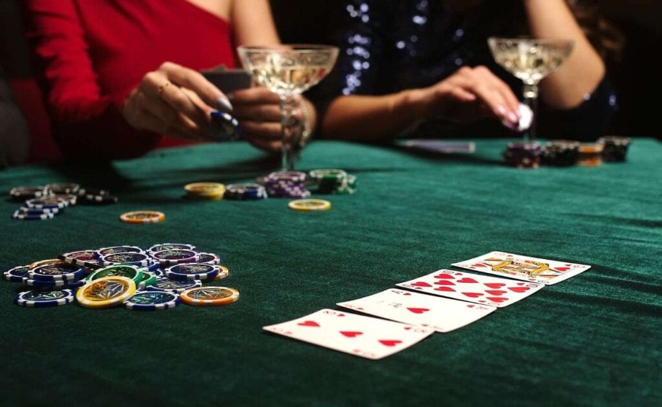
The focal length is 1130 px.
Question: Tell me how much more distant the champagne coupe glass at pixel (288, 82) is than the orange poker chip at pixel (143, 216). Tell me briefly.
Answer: Estimated 15.6 cm.

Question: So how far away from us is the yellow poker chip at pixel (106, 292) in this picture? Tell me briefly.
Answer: Looks like 75.2 cm.

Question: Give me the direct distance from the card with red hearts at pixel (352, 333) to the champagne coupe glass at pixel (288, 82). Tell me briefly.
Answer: Approximately 52.1 cm.

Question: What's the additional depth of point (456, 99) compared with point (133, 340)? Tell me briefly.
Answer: 74.7 cm more distance.

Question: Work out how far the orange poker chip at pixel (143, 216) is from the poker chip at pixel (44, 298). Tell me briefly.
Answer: Somewhere around 27.1 cm.

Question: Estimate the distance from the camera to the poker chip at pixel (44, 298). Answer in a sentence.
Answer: The depth is 74.9 cm.

